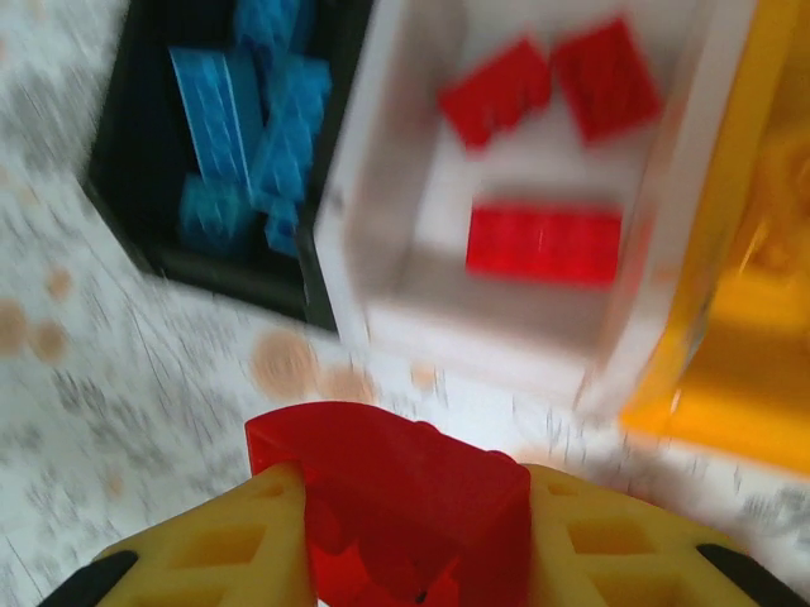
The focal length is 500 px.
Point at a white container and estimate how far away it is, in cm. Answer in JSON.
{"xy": [403, 186], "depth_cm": 22.1}
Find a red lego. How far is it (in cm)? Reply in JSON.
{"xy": [510, 87], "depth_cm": 20.9}
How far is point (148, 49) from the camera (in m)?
0.220
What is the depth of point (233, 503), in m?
0.076
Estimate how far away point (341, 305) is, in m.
0.205
